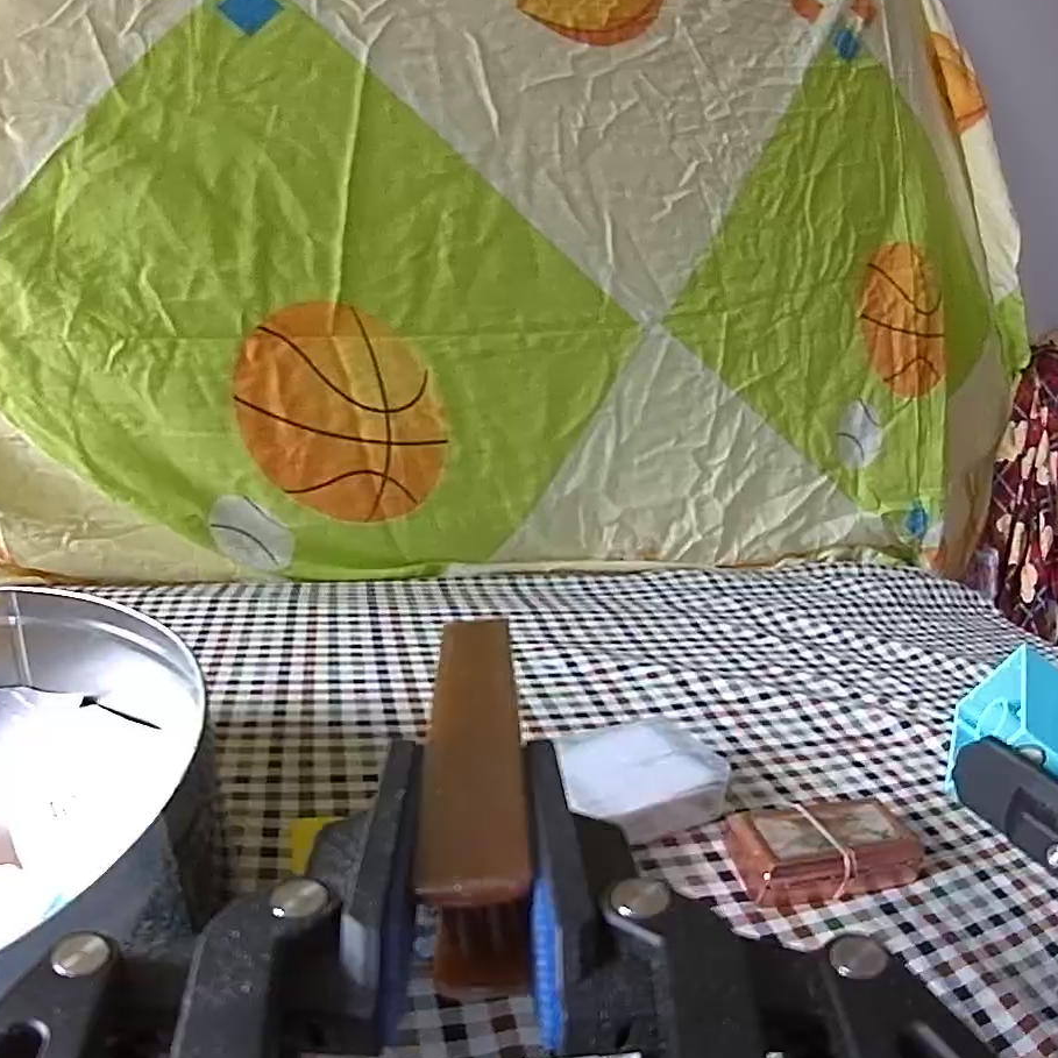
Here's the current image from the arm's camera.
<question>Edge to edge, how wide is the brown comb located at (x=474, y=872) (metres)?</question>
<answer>About 0.016 metres.</answer>
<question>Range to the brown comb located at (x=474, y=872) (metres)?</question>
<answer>About 0.093 metres.</answer>
